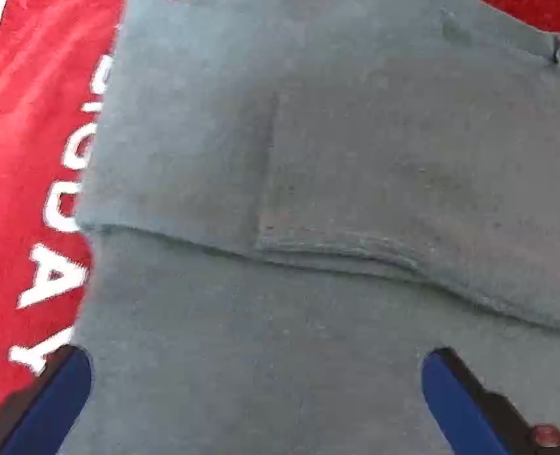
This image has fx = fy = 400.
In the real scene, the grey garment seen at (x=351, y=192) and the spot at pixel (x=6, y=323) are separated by 17.8 cm, point to point.
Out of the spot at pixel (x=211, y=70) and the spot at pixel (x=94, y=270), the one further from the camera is the spot at pixel (x=211, y=70).
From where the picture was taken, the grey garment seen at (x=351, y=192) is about 18.8 cm away.
